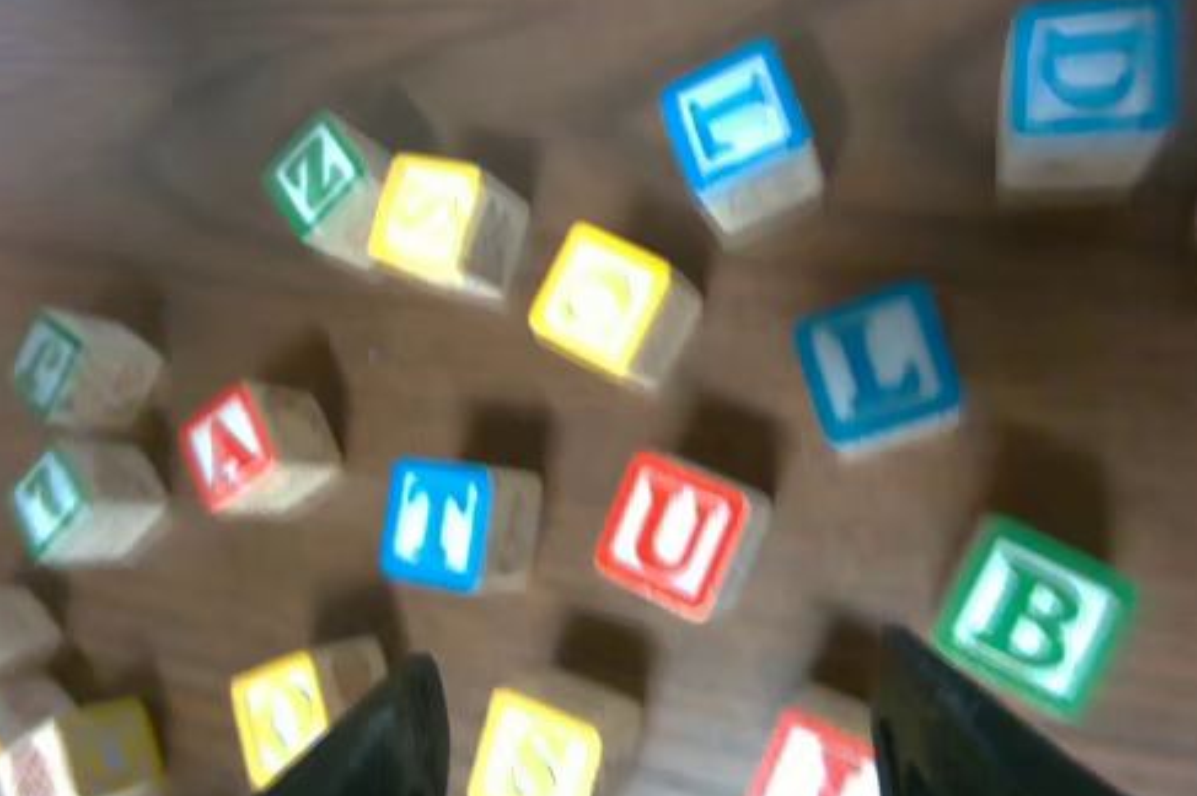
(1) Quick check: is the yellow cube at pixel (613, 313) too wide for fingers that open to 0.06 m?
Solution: Nope.
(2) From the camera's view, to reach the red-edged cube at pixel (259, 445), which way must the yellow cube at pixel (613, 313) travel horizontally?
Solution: left
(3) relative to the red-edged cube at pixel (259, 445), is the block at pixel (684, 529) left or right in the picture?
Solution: right
